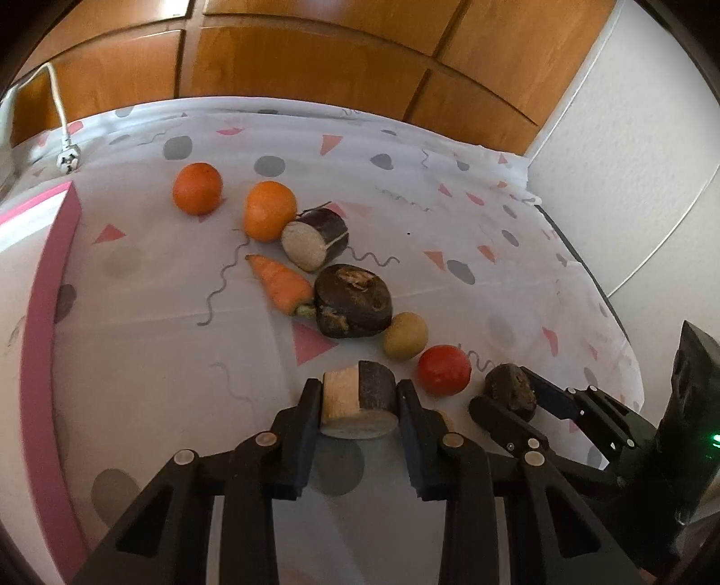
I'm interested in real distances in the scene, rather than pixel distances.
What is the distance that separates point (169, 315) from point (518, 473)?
16.5 centimetres

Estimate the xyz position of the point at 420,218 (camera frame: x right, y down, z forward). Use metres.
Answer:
(0.062, -0.093, 0.256)

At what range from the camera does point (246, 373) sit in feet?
0.397

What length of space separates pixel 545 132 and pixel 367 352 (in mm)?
743

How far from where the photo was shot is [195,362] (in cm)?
11.4

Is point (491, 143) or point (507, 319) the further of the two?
point (491, 143)

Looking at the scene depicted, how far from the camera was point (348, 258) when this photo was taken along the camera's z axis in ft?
0.627

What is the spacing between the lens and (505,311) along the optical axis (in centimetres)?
21.8

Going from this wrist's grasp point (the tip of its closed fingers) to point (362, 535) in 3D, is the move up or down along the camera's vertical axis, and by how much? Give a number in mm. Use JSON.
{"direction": "down", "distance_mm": 62}

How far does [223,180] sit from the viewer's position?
0.197 metres

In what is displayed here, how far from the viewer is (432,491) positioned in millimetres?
62

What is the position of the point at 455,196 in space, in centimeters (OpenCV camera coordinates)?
(12.9, -15.4, 32.4)

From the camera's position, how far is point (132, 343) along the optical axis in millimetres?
104

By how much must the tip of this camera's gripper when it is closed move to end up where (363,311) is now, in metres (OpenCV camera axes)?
(0.003, -0.036, 0.012)

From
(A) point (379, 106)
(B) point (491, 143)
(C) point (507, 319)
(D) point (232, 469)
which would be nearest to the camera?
(D) point (232, 469)

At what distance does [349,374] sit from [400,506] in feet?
0.228

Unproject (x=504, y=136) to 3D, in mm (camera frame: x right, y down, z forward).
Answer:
(337, -408, 473)

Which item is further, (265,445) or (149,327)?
(149,327)

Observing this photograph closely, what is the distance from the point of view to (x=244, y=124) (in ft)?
0.846

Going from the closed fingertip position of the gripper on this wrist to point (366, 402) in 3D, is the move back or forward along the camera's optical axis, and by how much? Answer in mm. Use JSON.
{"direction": "back", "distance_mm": 32}

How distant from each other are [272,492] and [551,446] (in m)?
0.196

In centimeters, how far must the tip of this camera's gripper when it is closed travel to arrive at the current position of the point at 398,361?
3.3

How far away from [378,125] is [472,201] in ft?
0.645

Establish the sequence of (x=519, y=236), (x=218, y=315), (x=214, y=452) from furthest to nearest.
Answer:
(x=519, y=236) → (x=218, y=315) → (x=214, y=452)

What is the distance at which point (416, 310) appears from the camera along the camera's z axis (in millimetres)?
182

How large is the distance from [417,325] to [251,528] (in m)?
0.125

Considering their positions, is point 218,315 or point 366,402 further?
point 218,315
